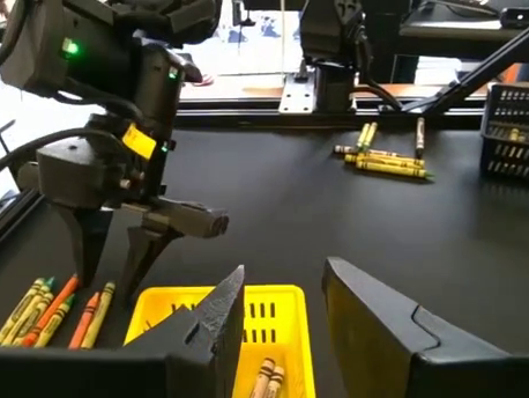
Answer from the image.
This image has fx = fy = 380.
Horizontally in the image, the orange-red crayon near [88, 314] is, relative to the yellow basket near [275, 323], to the left.
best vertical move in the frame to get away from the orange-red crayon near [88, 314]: up
